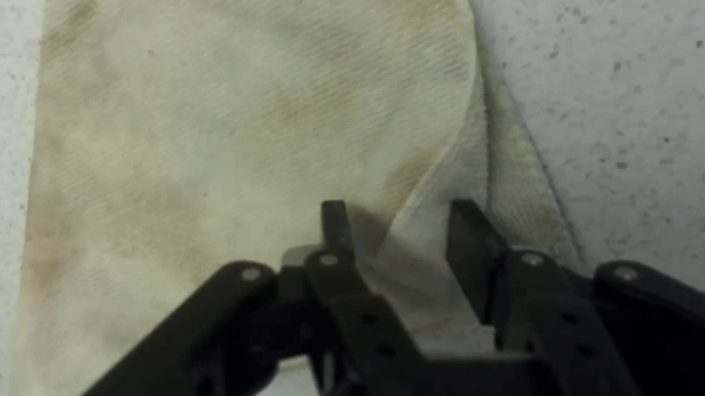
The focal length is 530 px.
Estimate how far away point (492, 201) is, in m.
0.163
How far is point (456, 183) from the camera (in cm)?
16.1
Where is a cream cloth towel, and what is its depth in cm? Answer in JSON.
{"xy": [263, 88], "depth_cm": 17.6}
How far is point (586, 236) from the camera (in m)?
0.163
